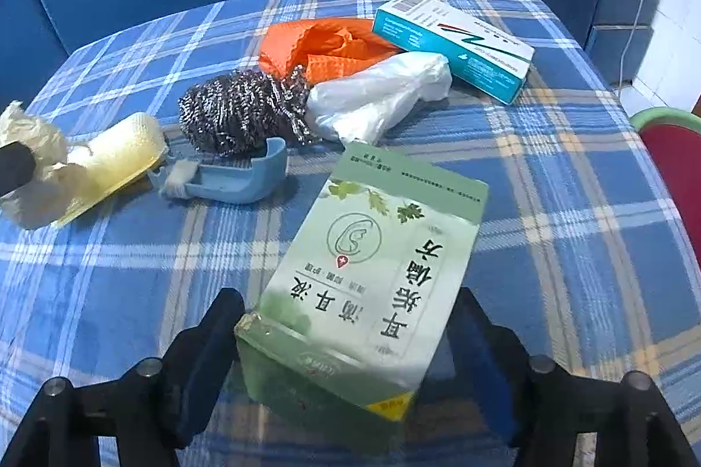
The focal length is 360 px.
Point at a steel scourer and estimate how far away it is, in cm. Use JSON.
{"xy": [234, 110], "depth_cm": 15.2}
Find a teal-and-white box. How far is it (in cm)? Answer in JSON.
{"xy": [457, 46], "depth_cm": 16.9}
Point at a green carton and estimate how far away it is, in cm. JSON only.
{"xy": [368, 271], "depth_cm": 10.6}
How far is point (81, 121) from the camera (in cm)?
23.4
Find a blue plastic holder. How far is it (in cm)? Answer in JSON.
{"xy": [234, 178], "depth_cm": 15.6}
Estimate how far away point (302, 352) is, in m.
0.091
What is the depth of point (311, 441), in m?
0.100
